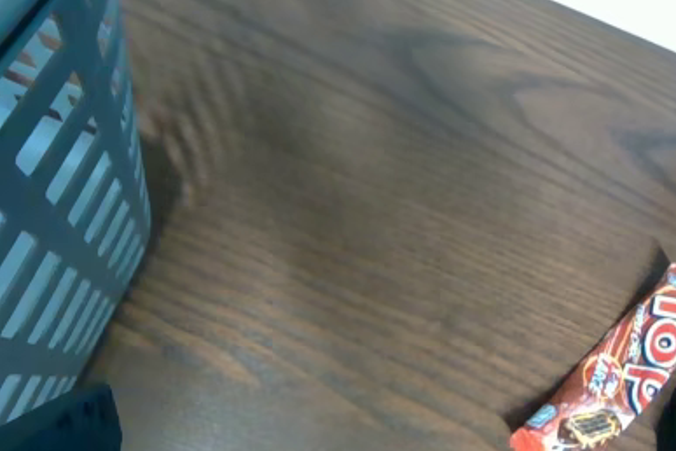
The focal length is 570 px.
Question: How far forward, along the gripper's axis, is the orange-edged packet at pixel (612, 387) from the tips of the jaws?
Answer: 19.4 cm

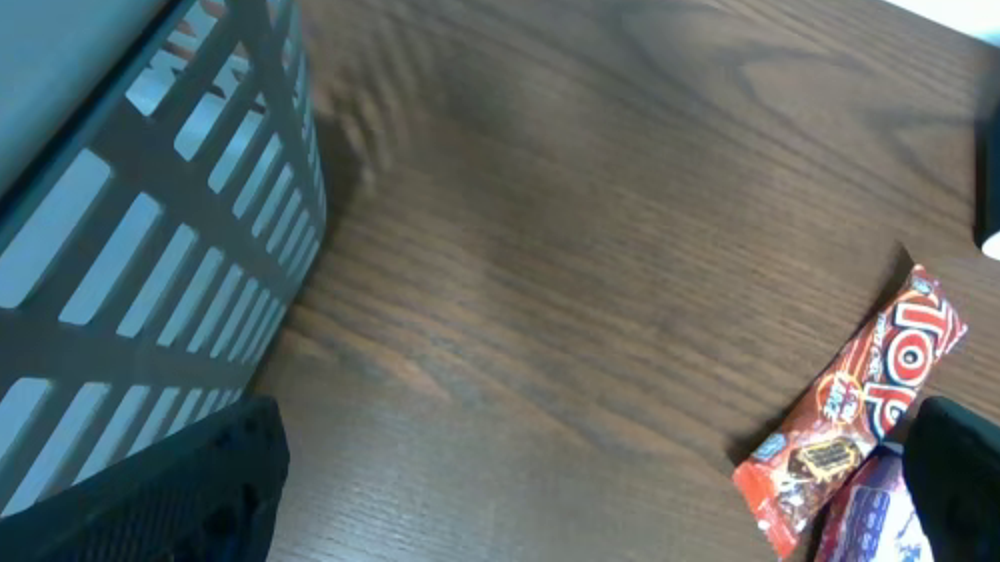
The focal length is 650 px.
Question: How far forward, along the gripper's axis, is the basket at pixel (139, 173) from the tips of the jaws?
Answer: 5.4 cm

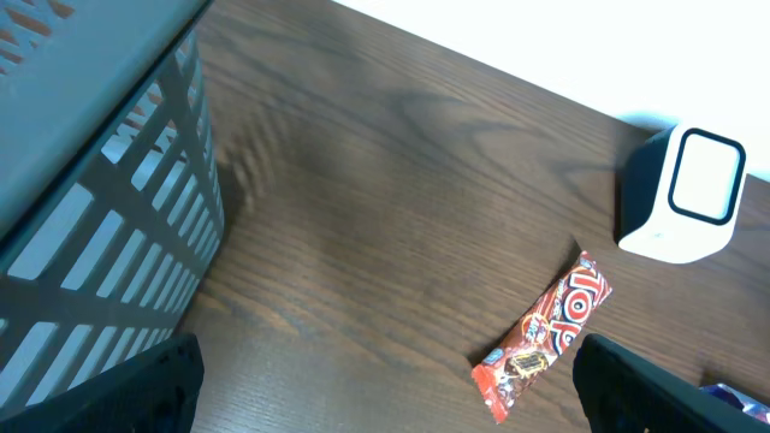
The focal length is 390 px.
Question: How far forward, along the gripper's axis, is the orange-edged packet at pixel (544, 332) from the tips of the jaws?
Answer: 19.8 cm

